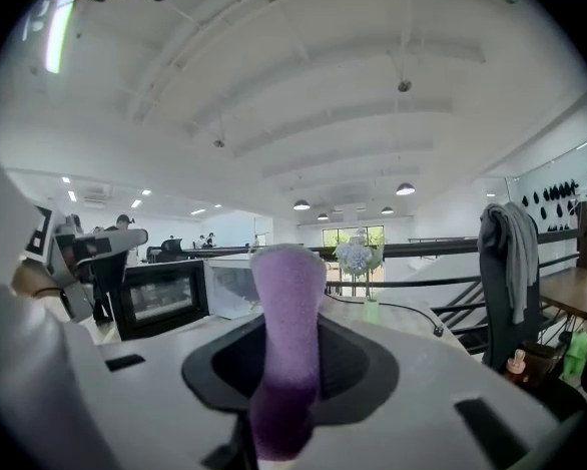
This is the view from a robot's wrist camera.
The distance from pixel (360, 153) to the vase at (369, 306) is 4.64 meters.
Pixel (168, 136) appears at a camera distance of 2.37 meters.
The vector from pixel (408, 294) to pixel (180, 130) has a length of 4.32 meters.
